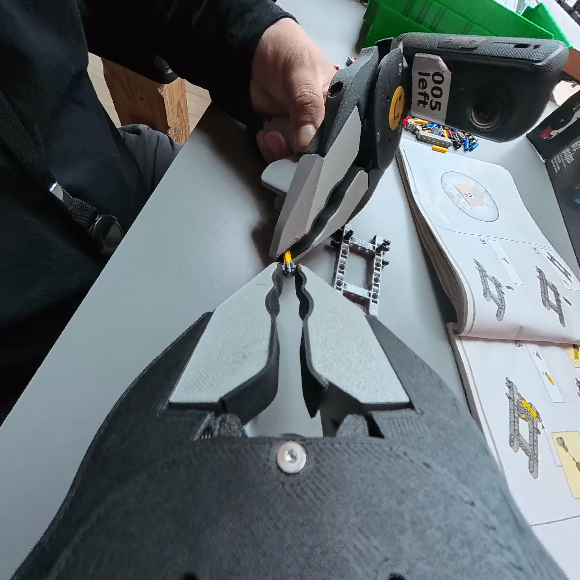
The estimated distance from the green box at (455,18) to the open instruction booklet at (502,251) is 14.7 inches.
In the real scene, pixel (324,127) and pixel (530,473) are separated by 10.8 inches, point to point.
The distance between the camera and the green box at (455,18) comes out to 14.2 inches.
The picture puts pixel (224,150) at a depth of 9.0 inches.
